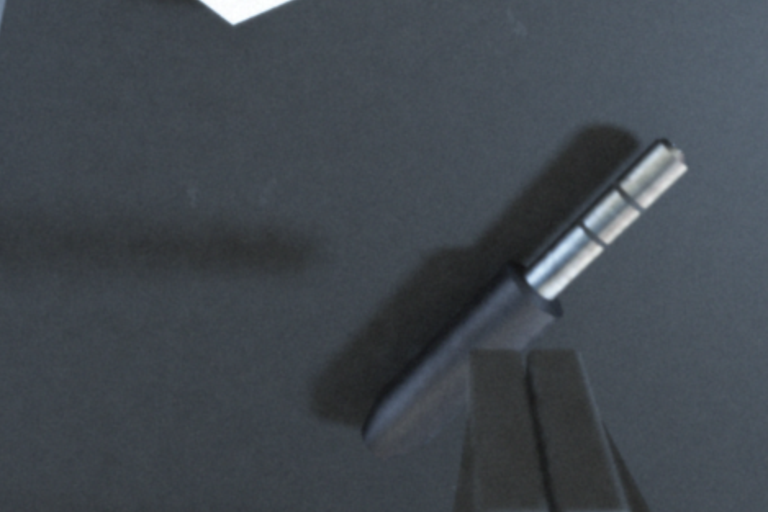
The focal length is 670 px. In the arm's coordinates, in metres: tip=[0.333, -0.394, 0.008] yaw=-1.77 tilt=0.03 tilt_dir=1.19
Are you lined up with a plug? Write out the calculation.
Plug: at (511, 308)
Spot straight below the gripper: (512, 297)
Gap right in the image ~ -0.001 m
Gap up in the image ~ -0.001 m
Image right, in the arm's axes = (cos(yaw), sin(yaw)) = (cos(-1.77), sin(-1.77)) = (-0.198, -0.980)
Image up, in the arm's axes = (-sin(yaw), cos(yaw)) = (0.980, -0.198)
Move = gap right * image right + gap up * image up = -0.001 * (-0.198, -0.980) + (-0.001) * (0.980, -0.198) = (-0.001, 0.001) m
Target = tip + move = (0.333, -0.394) + (-0.001, 0.001) = (0.332, -0.393) m
Length of the move = sqrt((-0.001)**2 + 0.001**2) = 0.001 m
Lined up (within 0.02 m)? 0.001 < 0.02, so yes
